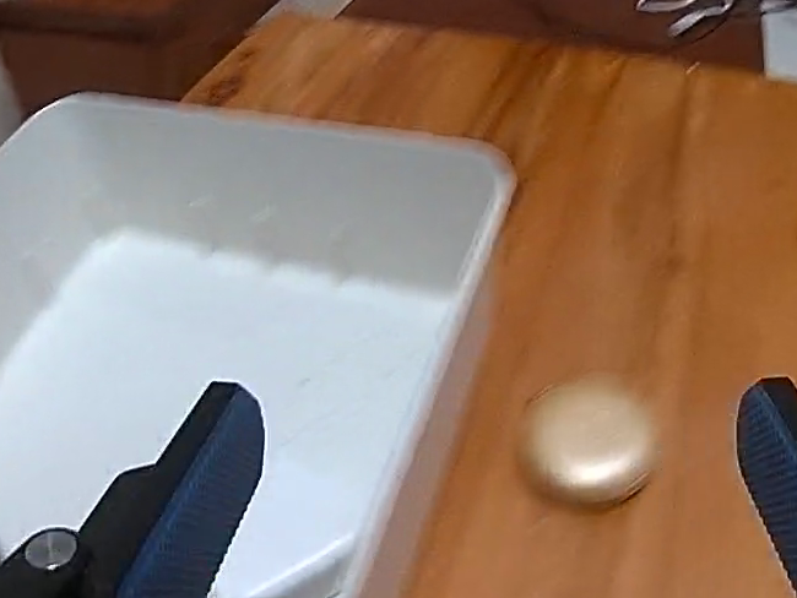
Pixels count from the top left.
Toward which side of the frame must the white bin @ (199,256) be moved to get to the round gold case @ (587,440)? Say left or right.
Right.
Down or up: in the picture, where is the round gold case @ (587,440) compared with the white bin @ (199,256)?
Down.
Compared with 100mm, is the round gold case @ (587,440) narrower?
Yep.
